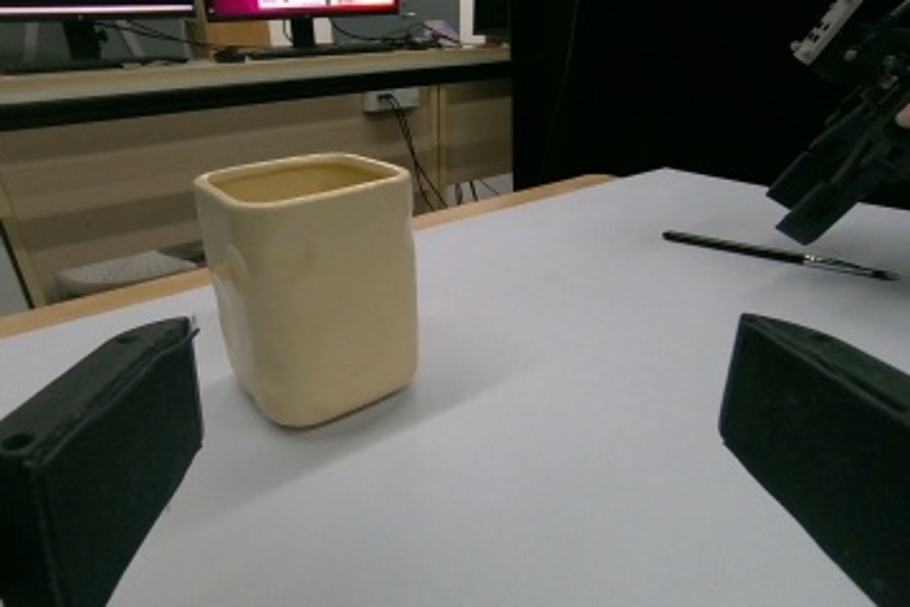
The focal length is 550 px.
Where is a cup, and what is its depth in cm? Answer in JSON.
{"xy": [307, 287], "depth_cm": 22.3}
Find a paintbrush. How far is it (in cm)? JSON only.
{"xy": [779, 256], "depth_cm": 41.0}
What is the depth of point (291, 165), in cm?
28.0
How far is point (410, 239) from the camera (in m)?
0.247
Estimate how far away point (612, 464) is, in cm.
22.8
